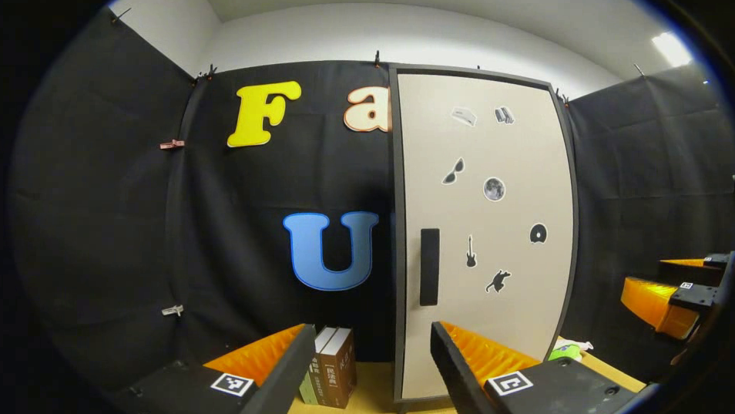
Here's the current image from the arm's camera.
Q1. Which is the closer of the two, pixel (203, 227) or pixel (565, 222)?
A1. pixel (565, 222)

Q2. Would you say pixel (362, 80) sits under 2000 millimeters away from the camera? Answer yes or no.
A2. yes

Q3. I want to know how far pixel (579, 255) is from pixel (565, 222). Measure in mm. Number only.
A3. 820

Q4. What's the camera depth reading for pixel (241, 62) in mm? Number only.
A4. 874

Q5. Say which is more distant from the camera: pixel (579, 255) or pixel (427, 254).
A5. pixel (579, 255)

